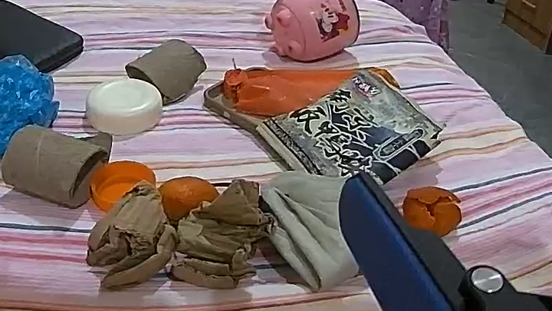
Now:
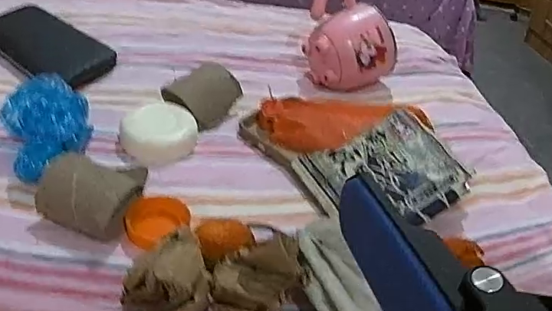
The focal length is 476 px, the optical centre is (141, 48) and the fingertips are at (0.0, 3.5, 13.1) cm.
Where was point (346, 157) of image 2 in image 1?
[311, 116]
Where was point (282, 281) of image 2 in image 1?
[248, 232]
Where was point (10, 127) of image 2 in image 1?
out of view
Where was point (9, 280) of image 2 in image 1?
out of view
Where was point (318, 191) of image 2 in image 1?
[284, 150]
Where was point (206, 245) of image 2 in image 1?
[169, 202]
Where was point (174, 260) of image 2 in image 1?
[135, 213]
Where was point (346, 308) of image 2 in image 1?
[314, 254]
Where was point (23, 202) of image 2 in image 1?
out of view
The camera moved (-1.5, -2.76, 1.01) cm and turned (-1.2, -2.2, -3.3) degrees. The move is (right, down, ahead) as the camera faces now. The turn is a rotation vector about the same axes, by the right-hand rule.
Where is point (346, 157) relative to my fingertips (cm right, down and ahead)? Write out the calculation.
Same point in image 1: (311, 116)
Lens distortion: too large to triangulate
Depth by eye: about 30.4 cm
Right of the camera: about 14.4 cm
Down from the camera: about 7.6 cm
Offset = (right, down, depth) - fingertips = (14.4, 7.6, 30.4) - (0.0, 3.5, 13.1) = (14.4, 4.1, 17.3) cm
Between the fingers? no
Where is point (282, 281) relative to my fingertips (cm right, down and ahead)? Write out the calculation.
Same point in image 1: (248, 232)
Lens distortion: too large to triangulate
Depth by eye: about 21.4 cm
Right of the camera: about 7.2 cm
Down from the camera: about 11.9 cm
Offset = (right, down, depth) - fingertips = (7.2, 11.9, 21.4) - (0.0, 3.5, 13.1) = (7.2, 8.4, 8.3) cm
Between the fingers? no
